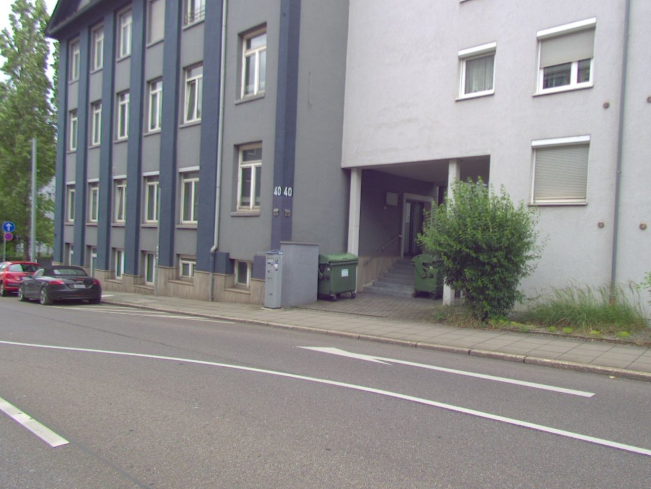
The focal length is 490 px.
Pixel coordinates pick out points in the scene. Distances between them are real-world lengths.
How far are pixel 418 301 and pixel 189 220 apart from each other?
10.2 metres

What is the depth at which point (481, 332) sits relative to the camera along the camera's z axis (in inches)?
386

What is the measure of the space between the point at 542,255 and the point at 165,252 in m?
14.1

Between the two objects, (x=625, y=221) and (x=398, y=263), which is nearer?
(x=625, y=221)

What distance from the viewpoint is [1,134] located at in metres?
36.8

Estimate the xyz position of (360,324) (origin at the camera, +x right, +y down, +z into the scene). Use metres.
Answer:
(0.84, 1.84, 11.62)

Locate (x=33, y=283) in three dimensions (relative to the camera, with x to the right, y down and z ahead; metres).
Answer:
(-10.23, 1.33, 18.01)

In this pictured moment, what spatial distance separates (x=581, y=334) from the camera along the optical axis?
9.23 metres

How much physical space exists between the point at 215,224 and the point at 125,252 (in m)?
7.00

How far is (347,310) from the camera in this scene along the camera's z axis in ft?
45.4

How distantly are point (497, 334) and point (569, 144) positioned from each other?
535 centimetres

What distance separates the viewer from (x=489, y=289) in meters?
10.4

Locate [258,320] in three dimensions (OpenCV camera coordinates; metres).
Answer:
(-1.68, 1.88, 12.66)

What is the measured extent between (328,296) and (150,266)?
33.8 ft

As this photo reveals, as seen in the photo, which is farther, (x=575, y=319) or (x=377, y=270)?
(x=377, y=270)

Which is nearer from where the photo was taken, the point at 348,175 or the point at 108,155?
the point at 348,175

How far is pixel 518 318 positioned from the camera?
10748mm

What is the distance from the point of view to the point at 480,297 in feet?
34.5

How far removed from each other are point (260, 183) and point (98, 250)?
492 inches

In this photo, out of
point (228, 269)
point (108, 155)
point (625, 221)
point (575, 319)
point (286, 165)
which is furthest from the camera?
point (108, 155)

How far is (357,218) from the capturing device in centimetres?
1688

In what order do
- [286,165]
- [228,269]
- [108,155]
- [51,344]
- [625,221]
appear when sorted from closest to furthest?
[51,344] < [625,221] < [286,165] < [228,269] < [108,155]

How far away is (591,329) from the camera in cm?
926
